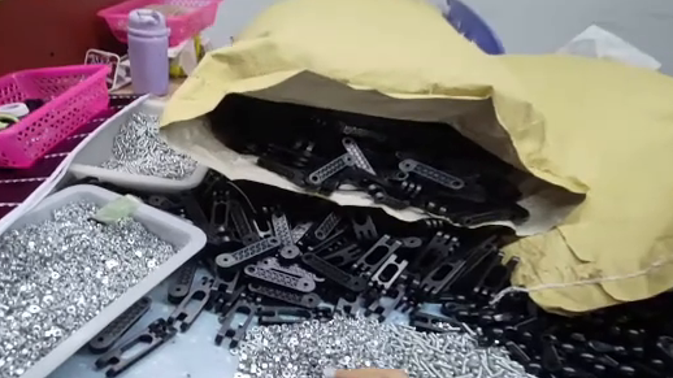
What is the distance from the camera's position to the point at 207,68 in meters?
0.437

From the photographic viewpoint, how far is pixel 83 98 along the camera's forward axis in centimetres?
49.7

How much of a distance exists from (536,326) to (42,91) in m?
0.759

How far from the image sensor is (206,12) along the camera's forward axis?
2.897ft

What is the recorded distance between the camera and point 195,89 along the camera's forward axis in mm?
422

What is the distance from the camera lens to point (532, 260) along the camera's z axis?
0.479 meters

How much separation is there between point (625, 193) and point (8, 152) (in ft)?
2.201

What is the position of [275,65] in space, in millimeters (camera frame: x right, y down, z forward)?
(-72, -178, 466)

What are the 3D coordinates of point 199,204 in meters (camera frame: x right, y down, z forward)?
(-0.157, 0.023, 0.443)

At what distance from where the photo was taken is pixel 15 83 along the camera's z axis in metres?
0.543

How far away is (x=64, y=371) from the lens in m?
0.277

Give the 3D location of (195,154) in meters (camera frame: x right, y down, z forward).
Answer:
(-0.146, -0.047, 0.404)

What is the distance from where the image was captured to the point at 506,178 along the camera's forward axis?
0.584 metres

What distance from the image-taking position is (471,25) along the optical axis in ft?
4.291
